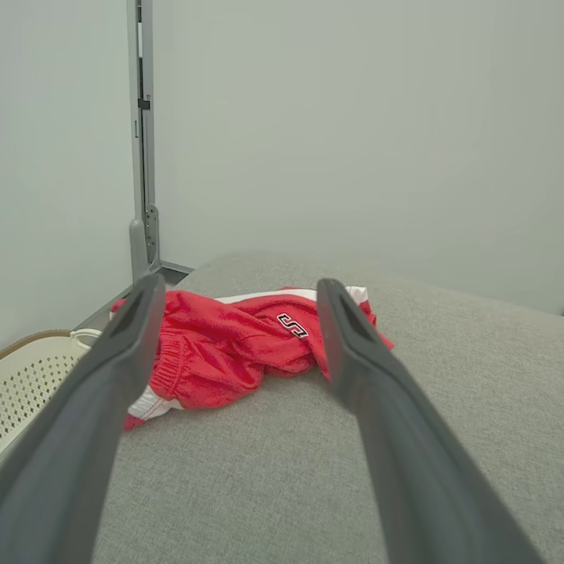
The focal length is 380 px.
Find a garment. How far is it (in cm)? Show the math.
Location: (240, 338)
Endpoints: (204, 296), (230, 402)
Size in the image = √((230 - 204)² + (402 - 296)²) = 109 px
True size ≈ 9.2 cm
Depth = focal length · true size / size in the image = 380 · 9.2 / 109 = 32.1 cm
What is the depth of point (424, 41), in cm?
65.9
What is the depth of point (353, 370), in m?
0.081
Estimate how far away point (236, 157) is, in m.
0.873
